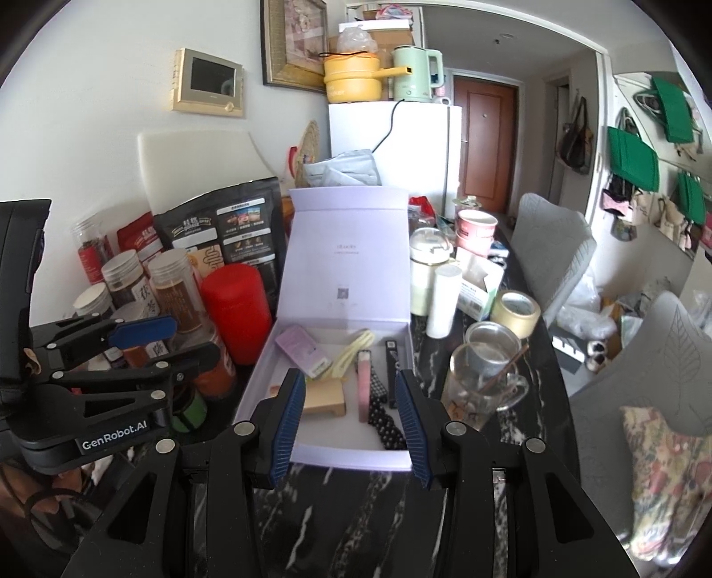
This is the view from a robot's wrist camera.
So how far away from us is the spot at pixel (x=374, y=331) in this picture?
[A] 29.2 centimeters
[B] 12.1 centimeters
[C] 18.8 centimeters
[D] 45.2 centimeters
D
What depth would a depth sensor at the camera report for the spot at pixel (x=488, y=120)?
[A] 836.9 centimeters
[B] 271.9 centimeters
[C] 477.0 centimeters
[D] 1468.5 centimeters
B
the depth at the spot at pixel (x=266, y=209)?
[A] 26.3 centimeters
[B] 44.0 centimeters
B
farther from camera: the spot at pixel (x=136, y=327) than the spot at pixel (x=258, y=288)?
[A] No
[B] Yes
A
Distance of the spot at pixel (x=515, y=324) from the lens?
[A] 45.2 centimeters
[B] 28.6 centimeters
[C] 18.1 centimeters
A
